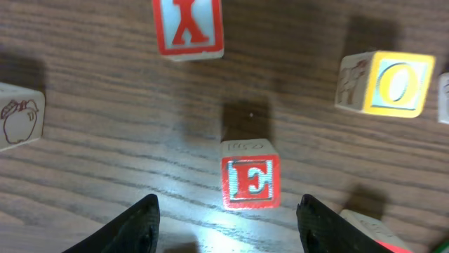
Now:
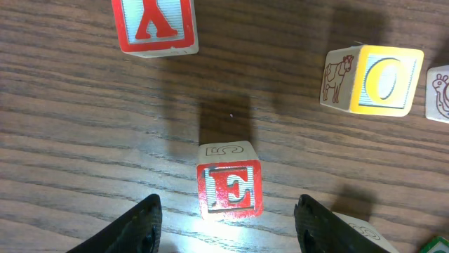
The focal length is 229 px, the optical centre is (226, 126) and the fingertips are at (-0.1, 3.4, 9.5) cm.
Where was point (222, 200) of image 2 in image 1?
[243, 191]
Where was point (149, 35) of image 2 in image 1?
[183, 41]
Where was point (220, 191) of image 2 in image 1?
[242, 182]
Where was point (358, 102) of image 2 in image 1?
[371, 103]
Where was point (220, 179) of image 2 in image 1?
[242, 171]
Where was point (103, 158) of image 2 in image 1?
[133, 151]
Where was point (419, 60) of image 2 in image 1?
[430, 65]
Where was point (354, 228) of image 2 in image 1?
[363, 227]
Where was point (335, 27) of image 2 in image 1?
[350, 35]
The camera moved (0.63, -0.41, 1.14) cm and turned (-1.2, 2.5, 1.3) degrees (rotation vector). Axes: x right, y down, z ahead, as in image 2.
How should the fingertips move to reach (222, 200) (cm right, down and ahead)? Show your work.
Same point in image 1: (243, 191)
Lens distortion: small
With the camera's turn undone = (243, 191) rotated by (1.2, -2.5, -1.3) degrees = (234, 185)
Parallax in y = 185 − 200 = -15 px
Pixels from centre = 185 − 126 = 59 px
Depth = (focal length × move down − pixels from centre × move ahead) / parallax = (229 × (-0.41) − 59 × 1.14) / (-15) = (-93.89 − 67.26) / (-15) = -161.15 / (-15) = 10.7 cm
Right of the camera = (x − centre x) × depth / focal length = (222 − 226) × 10.7 / 229 = -0.2 cm
Down from the camera = (y − centre y) × depth / focal length = (200 − 126) × 10.7 / 229 = 3.5 cm
Offset = (right, down, depth) − fingertips = (-0.2, 3.5, 10.7) − (-0.1, 3.4, 9.5) = (-0.1, 0.1, 1.2) cm
Between the fingers? maybe
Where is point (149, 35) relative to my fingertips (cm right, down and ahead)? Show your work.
Same point in image 1: (183, 41)
Lens distortion: small
With the camera's turn undone = (183, 41) rotated by (1.2, -2.5, -1.3) degrees = (170, 36)
Parallax in x = 170 − 149 = 21 px
Pixels from centre = 170 − 226 = -56 px
Depth = (focal length × move right − pixels from centre × move ahead) / parallax = (229 × 0.63 − (-56) × 1.14) / 21 = (144.27 − (-63.84)) / 21 = 208.11 / 21 = 9.9 cm
Right of the camera = (x − centre x) × depth / focal length = (149 − 226) × 9.9 / 229 = -3.3 cm
Down from the camera = (y − centre y) × depth / focal length = (35 − 126) × 9.9 / 229 = -3.9 cm
Offset = (right, down, depth) − fingertips = (-3.3, -3.9, 9.9) − (-0.1, 3.4, 9.5) = (-3.2, -7.3, 0.4) cm
Between the fingers? no
